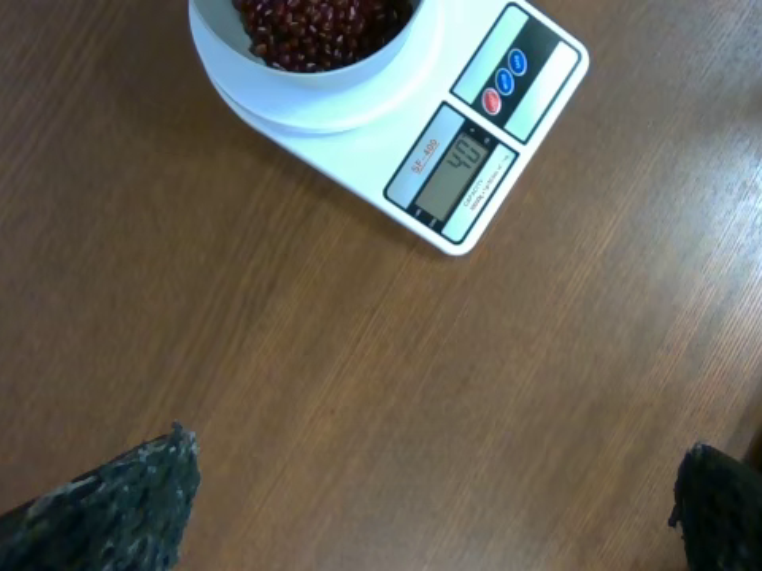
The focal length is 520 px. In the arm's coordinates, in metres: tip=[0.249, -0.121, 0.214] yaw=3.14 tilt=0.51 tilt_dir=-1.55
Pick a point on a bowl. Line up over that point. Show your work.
Bowl: pixel (245, 65)
Spot straight below the gripper: (447, 361)
Gap right in the image ≈ -0.104 m
Gap up in the image ≈ 0.154 m
Image right, in the arm's axes = (cos(yaw), sin(yaw)) = (cos(3.14), sin(3.14)) = (-1.000, 0.002)
Image up, in the arm's axes = (-sin(yaw), cos(yaw)) = (-0.002, -1.000)
Move = gap right · image right + gap up · image up = -0.104 · (-1.000, 0.002) + 0.154 · (-0.002, -1.000) = (0.104, -0.154) m
Target = tip + move = (0.249, -0.121) + (0.104, -0.154) = (0.353, -0.275) m
Distance to move = √(0.104² + (-0.154)²) = 0.186 m
Lined up to begin with (within 0.02 m)? 0.186 ≥ 0.02, so no
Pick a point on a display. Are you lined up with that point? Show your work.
Display: pixel (467, 153)
Spot straight below the gripper: (447, 361)
Gap right in the image ≈ 0.011 m
Gap up in the image ≈ 0.126 m
Image right, in the arm's axes = (cos(yaw), sin(yaw)) = (cos(3.14), sin(3.14)) = (-1.000, 0.002)
Image up, in the arm's axes = (-sin(yaw), cos(yaw)) = (-0.002, -1.000)
Move = gap right · image right + gap up · image up = 0.011 · (-1.000, 0.002) + 0.126 · (-0.002, -1.000) = (-0.011, -0.126) m
Target = tip + move = (0.249, -0.121) + (-0.011, -0.126) = (0.238, -0.247) m
Distance to move = √((-0.011)² + (-0.126)²) = 0.126 m
Lined up (within 0.02 m)? 0.126 ≥ 0.02, so no
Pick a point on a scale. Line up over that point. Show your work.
Scale: pixel (424, 135)
Spot straight below the gripper: (447, 361)
Gap right in the image ≈ -0.014 m
Gap up in the image ≈ 0.135 m
Image right, in the arm's axes = (cos(yaw), sin(yaw)) = (cos(3.14), sin(3.14)) = (-1.000, 0.002)
Image up, in the arm's axes = (-sin(yaw), cos(yaw)) = (-0.002, -1.000)
Move = gap right · image right + gap up · image up = -0.014 · (-1.000, 0.002) + 0.135 · (-0.002, -1.000) = (0.014, -0.135) m
Target = tip + move = (0.249, -0.121) + (0.014, -0.135) = (0.263, -0.256) m
Distance to move = √(0.014² + (-0.135)²) = 0.136 m
Lined up to begin with (within 0.02 m)? 0.136 ≥ 0.02, so no
